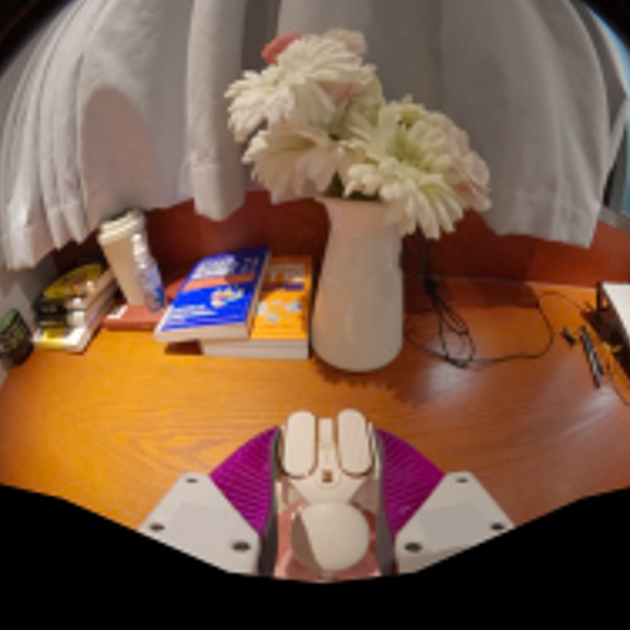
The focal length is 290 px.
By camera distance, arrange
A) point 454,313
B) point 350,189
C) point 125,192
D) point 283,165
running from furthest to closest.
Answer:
1. point 454,313
2. point 125,192
3. point 283,165
4. point 350,189

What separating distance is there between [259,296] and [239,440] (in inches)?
8.59

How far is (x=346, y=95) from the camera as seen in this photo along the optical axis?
17.0cm

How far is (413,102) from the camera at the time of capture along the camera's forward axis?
0.339 metres

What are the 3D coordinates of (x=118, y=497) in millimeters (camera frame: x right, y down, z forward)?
(-224, 205, 220)

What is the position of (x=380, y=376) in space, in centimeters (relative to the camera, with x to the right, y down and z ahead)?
(8.4, 8.0, 36.6)

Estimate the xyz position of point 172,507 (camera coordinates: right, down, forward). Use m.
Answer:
(-0.048, 0.064, 0.073)

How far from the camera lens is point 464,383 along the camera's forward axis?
34.8cm

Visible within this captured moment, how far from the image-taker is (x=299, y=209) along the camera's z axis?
1.582 ft

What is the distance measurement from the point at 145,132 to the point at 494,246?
650 mm

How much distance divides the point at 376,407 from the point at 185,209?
457 mm

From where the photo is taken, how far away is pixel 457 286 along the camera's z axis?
0.524 m

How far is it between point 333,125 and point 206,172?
0.174 meters

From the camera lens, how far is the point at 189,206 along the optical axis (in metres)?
0.473

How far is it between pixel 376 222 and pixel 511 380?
0.976 ft

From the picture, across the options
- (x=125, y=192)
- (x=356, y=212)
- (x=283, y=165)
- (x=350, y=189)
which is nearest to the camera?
(x=350, y=189)

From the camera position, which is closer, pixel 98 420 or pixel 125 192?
pixel 98 420

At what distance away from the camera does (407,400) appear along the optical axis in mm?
334

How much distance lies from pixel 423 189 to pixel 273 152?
0.440ft

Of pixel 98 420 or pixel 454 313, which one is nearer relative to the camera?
pixel 98 420

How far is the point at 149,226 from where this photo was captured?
489 mm

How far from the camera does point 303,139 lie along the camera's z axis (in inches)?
7.80
